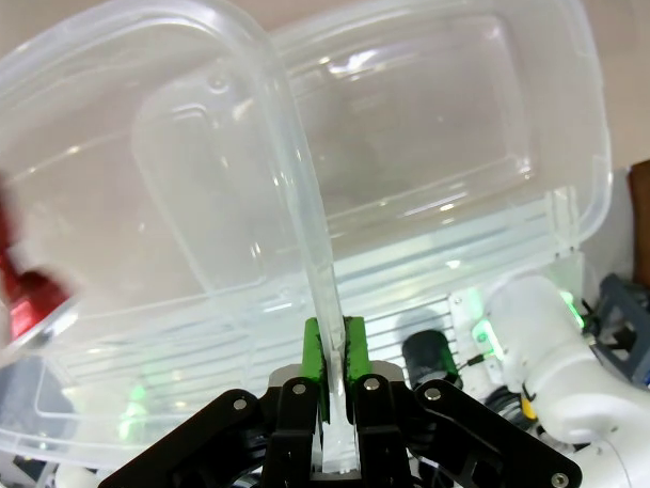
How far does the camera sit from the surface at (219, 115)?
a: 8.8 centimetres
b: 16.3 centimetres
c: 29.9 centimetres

c

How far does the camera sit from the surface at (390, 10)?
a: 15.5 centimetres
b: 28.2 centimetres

b

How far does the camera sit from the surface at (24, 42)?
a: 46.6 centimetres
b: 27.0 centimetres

b

